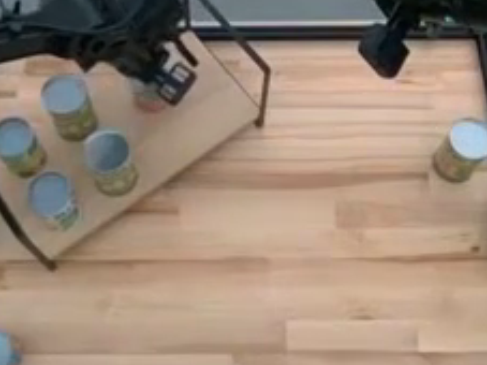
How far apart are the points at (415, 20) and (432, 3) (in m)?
0.048
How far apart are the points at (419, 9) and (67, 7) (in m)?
0.395
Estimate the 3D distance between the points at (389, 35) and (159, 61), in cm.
40.6
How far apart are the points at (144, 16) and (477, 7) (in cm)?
40.7
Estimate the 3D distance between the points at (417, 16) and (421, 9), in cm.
1.4
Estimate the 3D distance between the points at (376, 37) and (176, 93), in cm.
36.7
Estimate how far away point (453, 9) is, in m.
0.627
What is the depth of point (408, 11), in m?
0.673
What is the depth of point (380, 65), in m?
0.662
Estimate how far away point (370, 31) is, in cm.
65.8
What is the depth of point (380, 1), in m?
0.679
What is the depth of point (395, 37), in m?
0.659
